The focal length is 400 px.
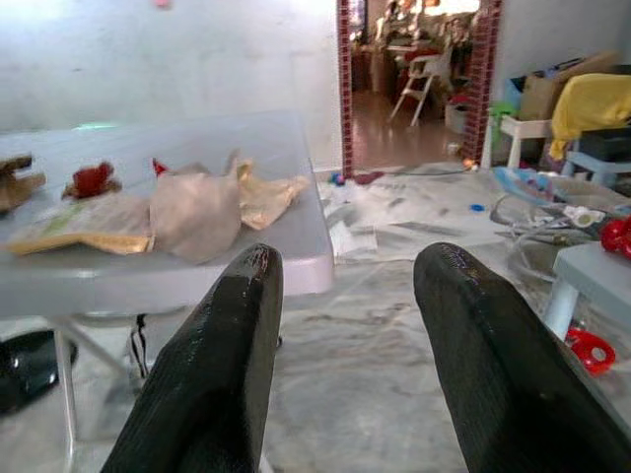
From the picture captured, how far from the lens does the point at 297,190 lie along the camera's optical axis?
0.49 m

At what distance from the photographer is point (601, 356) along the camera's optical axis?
1094 mm

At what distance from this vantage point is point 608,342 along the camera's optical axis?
120.0 cm

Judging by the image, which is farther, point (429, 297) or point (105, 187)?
point (105, 187)

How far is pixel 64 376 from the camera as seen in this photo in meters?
0.84

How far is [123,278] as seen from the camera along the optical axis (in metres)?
0.38

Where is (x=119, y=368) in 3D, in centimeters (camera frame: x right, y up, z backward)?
(-55.9, -38.8, -115.0)

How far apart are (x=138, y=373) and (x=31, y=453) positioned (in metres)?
0.30

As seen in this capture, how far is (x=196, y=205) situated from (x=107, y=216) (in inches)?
4.59

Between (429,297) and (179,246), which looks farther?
(179,246)

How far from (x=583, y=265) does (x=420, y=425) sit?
0.54 meters

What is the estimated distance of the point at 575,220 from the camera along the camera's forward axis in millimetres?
1337

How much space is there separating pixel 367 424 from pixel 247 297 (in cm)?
108.6

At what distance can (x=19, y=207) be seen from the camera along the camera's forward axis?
586 mm

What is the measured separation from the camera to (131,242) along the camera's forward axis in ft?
1.33

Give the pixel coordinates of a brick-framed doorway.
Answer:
[414,59]

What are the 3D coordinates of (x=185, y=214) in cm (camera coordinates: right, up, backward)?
(-13.4, 1.9, -41.7)

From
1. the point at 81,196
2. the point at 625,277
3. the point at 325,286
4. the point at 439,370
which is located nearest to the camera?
the point at 439,370
